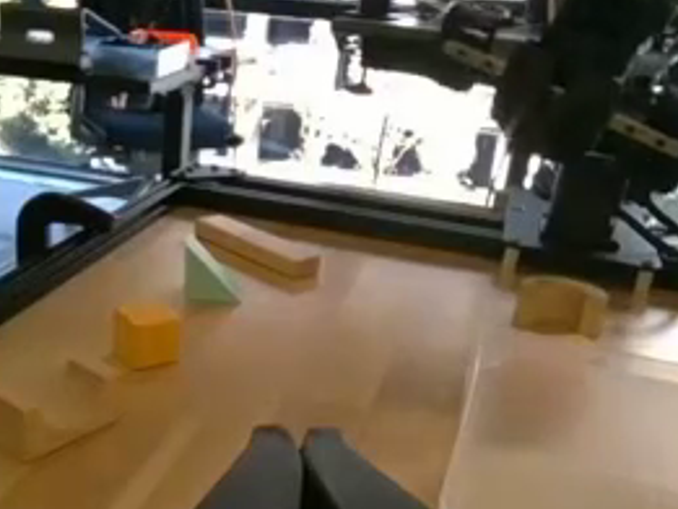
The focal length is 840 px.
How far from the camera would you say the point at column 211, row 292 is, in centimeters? 61.2 cm
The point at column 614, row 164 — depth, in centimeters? 64.8 cm
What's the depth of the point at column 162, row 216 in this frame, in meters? 0.771 m
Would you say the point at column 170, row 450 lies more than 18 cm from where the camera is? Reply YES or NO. YES
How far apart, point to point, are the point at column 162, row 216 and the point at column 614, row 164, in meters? 0.381 m
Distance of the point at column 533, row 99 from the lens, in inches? 23.9 in
